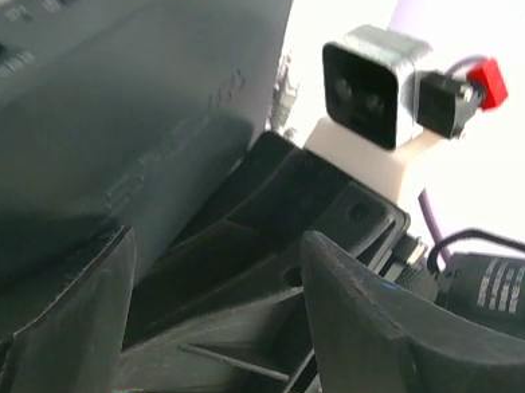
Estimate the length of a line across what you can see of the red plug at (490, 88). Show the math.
True size ≈ 1.9 cm
Edges: (479, 64), (499, 106)
Apparent size = sqrt((499 - 479)^2 + (106 - 64)^2) = 47 px
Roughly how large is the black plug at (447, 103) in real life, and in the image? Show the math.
True size ≈ 2.3 cm
Edges: (418, 91), (472, 115)
Apparent size = sqrt((472 - 418)^2 + (115 - 91)^2) = 59 px
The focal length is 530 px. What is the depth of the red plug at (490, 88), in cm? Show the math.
Distance from the camera = focal length * true size / apparent size = 530 * 1.9 / 47 = 21.4 cm
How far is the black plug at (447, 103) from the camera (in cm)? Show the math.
Distance from the camera = focal length * true size / apparent size = 530 * 2.3 / 59 = 20.7 cm
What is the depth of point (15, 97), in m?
0.091
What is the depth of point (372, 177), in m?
0.213
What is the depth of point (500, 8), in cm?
64.1
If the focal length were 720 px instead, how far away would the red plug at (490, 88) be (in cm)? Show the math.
Distance from the camera = focal length * true size / apparent size = 720 * 1.9 / 47 = 29.1 cm
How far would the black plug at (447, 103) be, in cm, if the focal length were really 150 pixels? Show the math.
Distance from the camera = focal length * true size / apparent size = 150 * 2.3 / 59 = 5.8 cm
